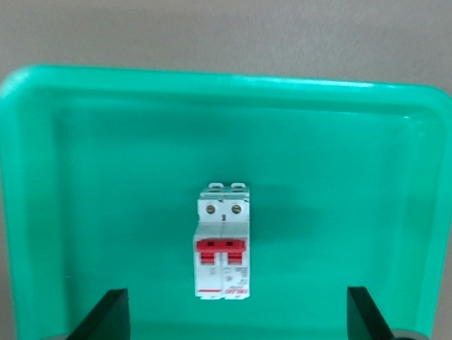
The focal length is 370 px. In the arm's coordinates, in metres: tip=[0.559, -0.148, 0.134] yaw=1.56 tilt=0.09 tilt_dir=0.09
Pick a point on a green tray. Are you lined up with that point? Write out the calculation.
Green tray: at (110, 152)
Where the gripper would land: (243, 224)
Offset right in the picture ≈ -0.104 m
Offset up in the picture ≈ 0.041 m
Picture right, in the arm's axes = (cos(yaw), sin(yaw)) = (cos(1.56), sin(1.56)) = (0.011, 1.000)
Picture up, in the arm's axes = (-sin(yaw), cos(yaw)) = (-1.000, 0.011)
Move = offset right · picture right + offset up · picture up = -0.104 · (0.011, 1.000) + 0.041 · (-1.000, 0.011) = (-0.042, -0.104) m
Target = tip + move = (0.559, -0.148) + (-0.042, -0.104) = (0.517, -0.252) m
Distance to move = √((-0.042)² + (-0.104)²) = 0.112 m
Lined up (within 0.02 m)? 0.112 ≥ 0.02, so no
